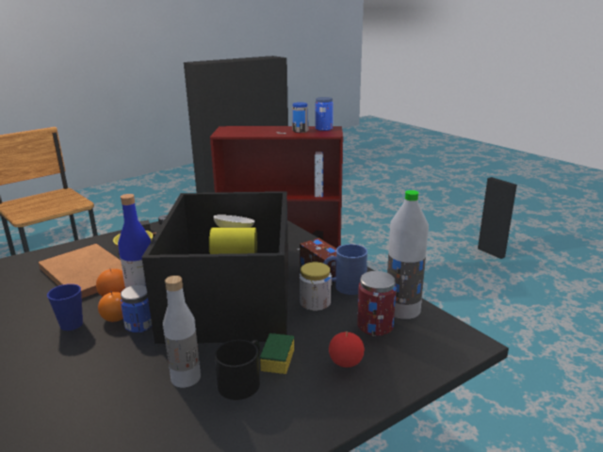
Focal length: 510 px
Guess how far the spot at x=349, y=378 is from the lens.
41.1 inches
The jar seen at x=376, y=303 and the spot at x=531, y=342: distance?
66.1 inches
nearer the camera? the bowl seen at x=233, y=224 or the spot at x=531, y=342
the bowl seen at x=233, y=224
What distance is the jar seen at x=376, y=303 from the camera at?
44.7 inches
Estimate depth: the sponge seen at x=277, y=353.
41.8 inches
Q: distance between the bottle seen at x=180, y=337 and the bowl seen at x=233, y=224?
15.7 inches
